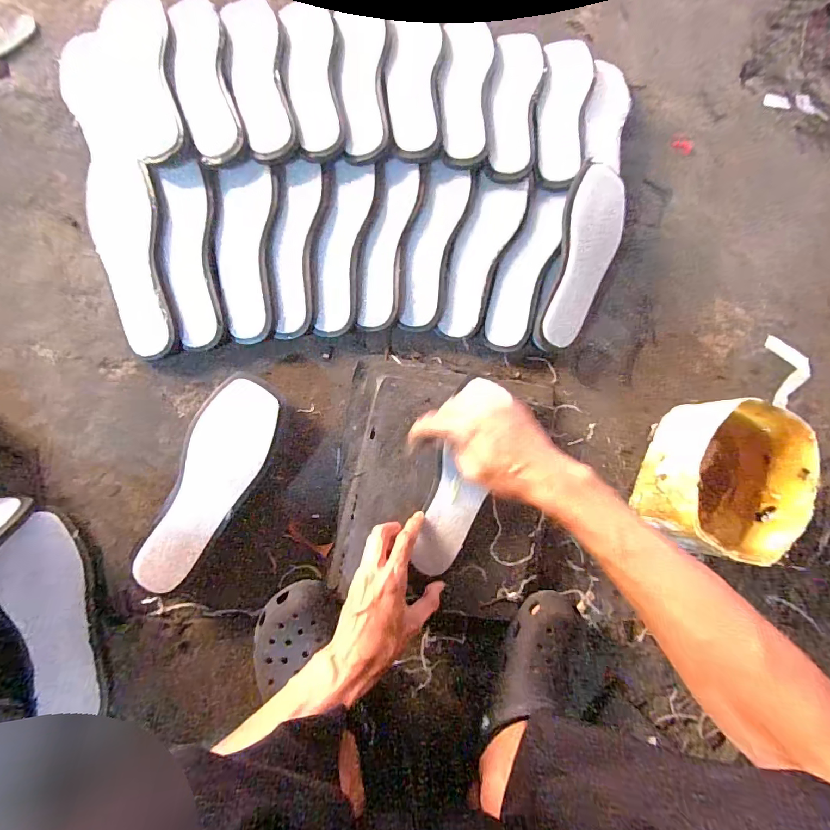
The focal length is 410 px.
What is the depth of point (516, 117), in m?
0.57
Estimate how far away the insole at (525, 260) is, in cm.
56.4
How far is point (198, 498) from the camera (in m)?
0.46
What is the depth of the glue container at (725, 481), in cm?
52.3
